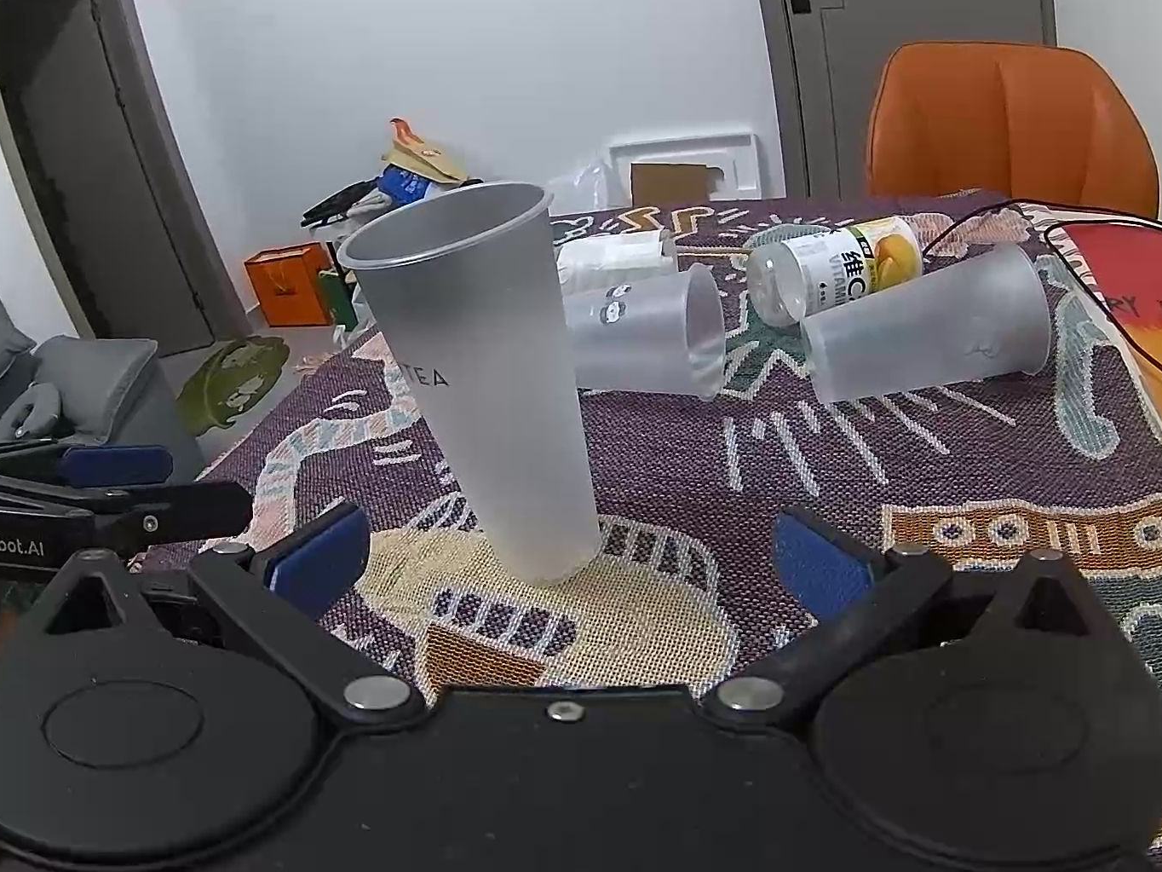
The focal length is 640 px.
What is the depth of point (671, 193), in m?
1.881
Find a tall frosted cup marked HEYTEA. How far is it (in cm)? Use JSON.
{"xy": [455, 273], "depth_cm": 21.0}
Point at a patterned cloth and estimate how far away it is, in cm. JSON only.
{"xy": [995, 470], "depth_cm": 28.0}
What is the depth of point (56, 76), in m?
2.044
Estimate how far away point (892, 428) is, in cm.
33.7
